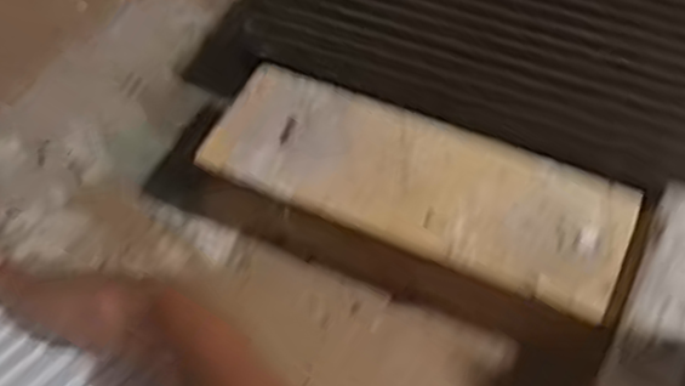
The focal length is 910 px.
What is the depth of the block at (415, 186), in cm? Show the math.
Edge pixels: (207, 132), (630, 283)
Physical size: about 34.0 cm
Size in the image = sqrt((630 - 207)^2 + (283 - 132)^2) = 449 px
Depth = focal length * physical size / size in the image = 910 * 34.0 / 449 = 68.9 cm
